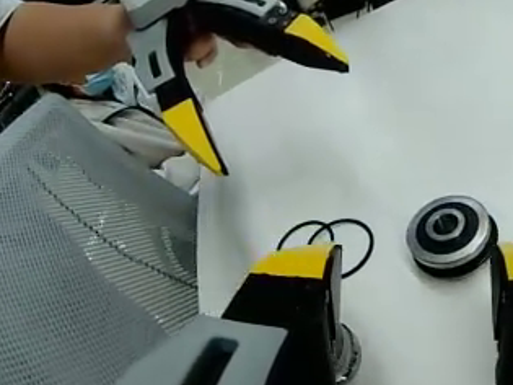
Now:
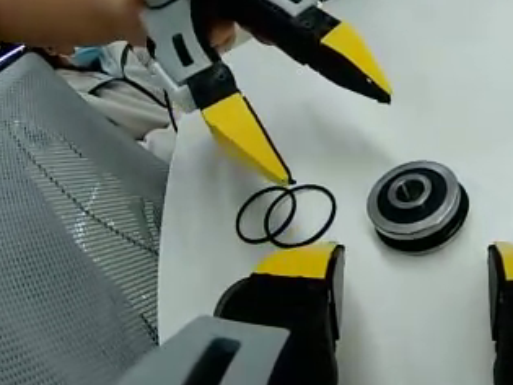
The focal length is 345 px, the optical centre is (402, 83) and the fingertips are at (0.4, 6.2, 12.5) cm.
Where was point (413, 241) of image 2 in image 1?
[449, 269]
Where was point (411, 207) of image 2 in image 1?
[447, 239]
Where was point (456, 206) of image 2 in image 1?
[487, 236]
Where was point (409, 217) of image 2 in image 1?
[446, 248]
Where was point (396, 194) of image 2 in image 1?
[433, 228]
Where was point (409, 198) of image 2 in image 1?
[445, 231]
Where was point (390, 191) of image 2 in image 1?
[427, 225]
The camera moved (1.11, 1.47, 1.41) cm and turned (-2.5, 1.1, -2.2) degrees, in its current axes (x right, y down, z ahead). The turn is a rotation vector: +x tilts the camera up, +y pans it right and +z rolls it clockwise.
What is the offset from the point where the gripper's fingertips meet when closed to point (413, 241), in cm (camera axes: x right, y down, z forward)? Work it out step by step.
Match in image 1: (449, 269)
Lens distortion: too large to triangulate
Estimated depth: about 13.1 cm
Right of the camera: about 0.5 cm
Down from the camera: about 6.5 cm
From the fingertips = (right, down, depth) - fingertips = (0.5, 6.5, 13.1) - (0.4, 6.2, 12.5) = (0.1, 0.3, 0.6) cm
Would the fingertips close on that exact spot? maybe
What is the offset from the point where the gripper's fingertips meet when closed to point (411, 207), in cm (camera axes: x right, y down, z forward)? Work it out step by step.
Match in image 1: (447, 239)
Lens distortion: too large to triangulate
Estimated depth: about 13.5 cm
Right of the camera: about 0.4 cm
Down from the camera: about 5.1 cm
From the fingertips = (right, down, depth) - fingertips = (0.4, 5.1, 13.5) - (0.4, 6.2, 12.5) = (0.0, -1.1, 1.0) cm
Would the fingertips close on that exact spot? maybe
